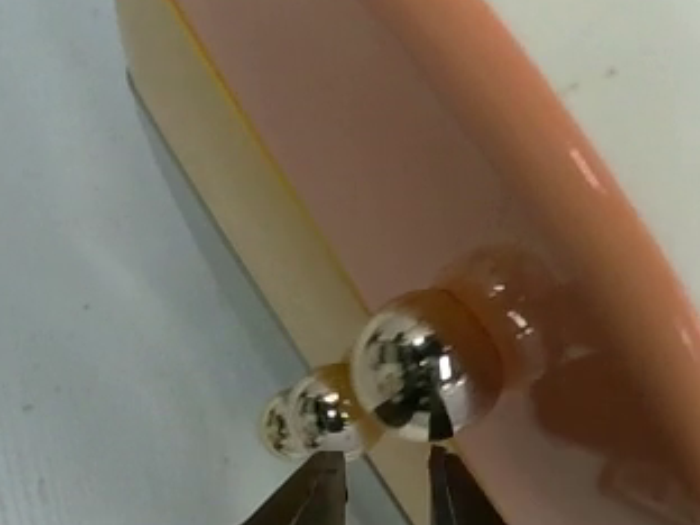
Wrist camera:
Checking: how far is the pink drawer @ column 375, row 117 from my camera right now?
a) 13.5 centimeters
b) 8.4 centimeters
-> a
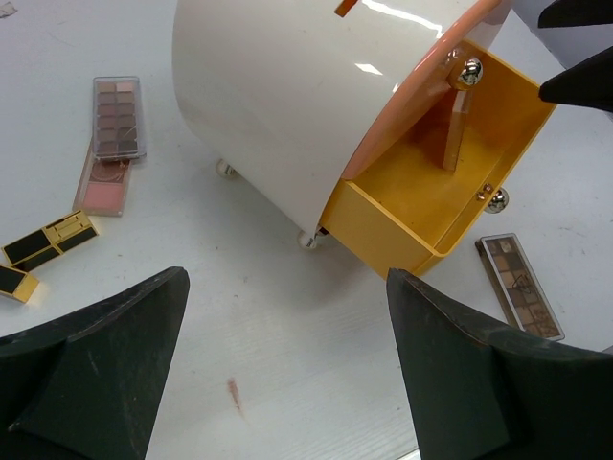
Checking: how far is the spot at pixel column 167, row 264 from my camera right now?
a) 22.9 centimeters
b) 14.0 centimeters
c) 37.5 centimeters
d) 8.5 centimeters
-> c
